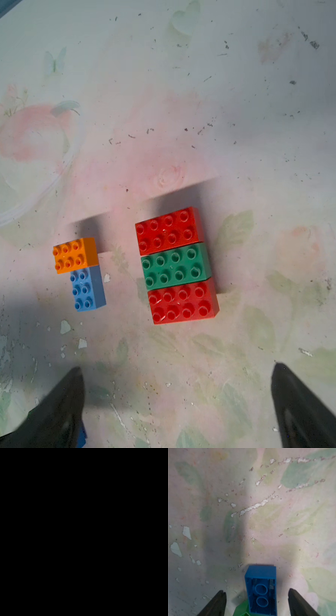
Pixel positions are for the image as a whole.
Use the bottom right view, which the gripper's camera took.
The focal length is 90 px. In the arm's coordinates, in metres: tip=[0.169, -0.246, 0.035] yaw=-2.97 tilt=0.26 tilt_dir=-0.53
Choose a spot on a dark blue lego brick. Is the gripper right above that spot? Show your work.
Dark blue lego brick: at (261, 587)
Spot straight below the gripper: (257, 589)
Offset right in the image: about 0.003 m
Offset up in the image: about -0.001 m
Image right, in the arm's axes = (cos(yaw), sin(yaw)) = (cos(-2.97), sin(-2.97)) = (-0.985, -0.171)
Image up, in the arm's axes = (-sin(yaw), cos(yaw)) = (0.171, -0.985)
Move = offset right * image right + offset up * image up = 0.003 * (-0.985, -0.171) + (-0.001) * (0.171, -0.985) = (-0.003, 0.000) m
Target = tip + move = (0.169, -0.246) + (-0.003, 0.000) = (0.166, -0.246) m
Length of the move = sqrt((-0.003)^2 + 0.000^2) = 0.003 m
Lined up (within 0.02 m)? 0.003 < 0.02, so yes
